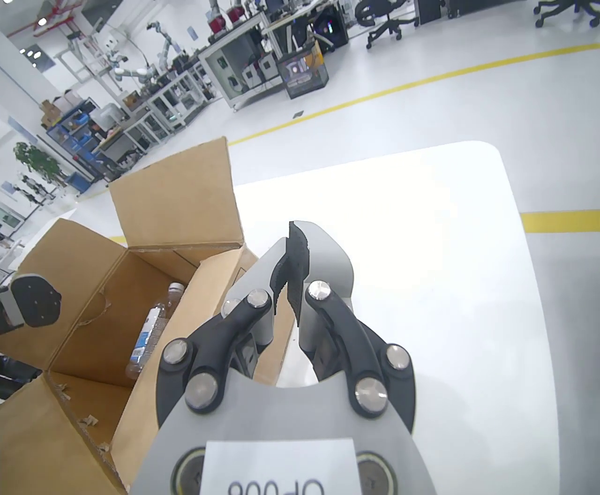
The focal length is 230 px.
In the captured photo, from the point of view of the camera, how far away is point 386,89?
6.135 ft

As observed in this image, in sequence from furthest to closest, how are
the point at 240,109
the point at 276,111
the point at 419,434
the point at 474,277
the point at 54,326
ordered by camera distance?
1. the point at 240,109
2. the point at 276,111
3. the point at 54,326
4. the point at 474,277
5. the point at 419,434

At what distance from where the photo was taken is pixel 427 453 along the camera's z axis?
198 mm

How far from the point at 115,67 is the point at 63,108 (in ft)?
4.100

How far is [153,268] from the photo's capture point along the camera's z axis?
454mm

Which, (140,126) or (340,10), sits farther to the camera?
(140,126)

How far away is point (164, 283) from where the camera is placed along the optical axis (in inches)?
18.43

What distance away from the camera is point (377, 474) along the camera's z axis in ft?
0.146

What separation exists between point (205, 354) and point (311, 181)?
517 millimetres

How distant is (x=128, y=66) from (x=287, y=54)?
12.125 ft

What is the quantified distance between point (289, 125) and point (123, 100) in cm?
377.9

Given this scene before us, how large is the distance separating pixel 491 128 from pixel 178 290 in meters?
1.681

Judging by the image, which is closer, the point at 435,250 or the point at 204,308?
the point at 204,308

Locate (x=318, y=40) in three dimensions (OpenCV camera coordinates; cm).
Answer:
(37.4, -274.5, 291.5)

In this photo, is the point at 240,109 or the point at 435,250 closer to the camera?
the point at 435,250

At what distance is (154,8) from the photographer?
4.044m

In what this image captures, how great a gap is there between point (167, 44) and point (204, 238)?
233.33 inches

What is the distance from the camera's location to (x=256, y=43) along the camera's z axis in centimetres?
304.1

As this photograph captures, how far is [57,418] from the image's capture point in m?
0.231

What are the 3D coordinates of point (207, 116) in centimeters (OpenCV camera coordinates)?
(-152.7, -226.9, 401.2)

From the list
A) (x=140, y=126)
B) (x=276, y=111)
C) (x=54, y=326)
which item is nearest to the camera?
(x=54, y=326)

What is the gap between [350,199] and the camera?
44.9cm

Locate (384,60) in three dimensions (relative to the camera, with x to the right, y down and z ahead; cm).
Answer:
(98.9, -190.3, 223.1)
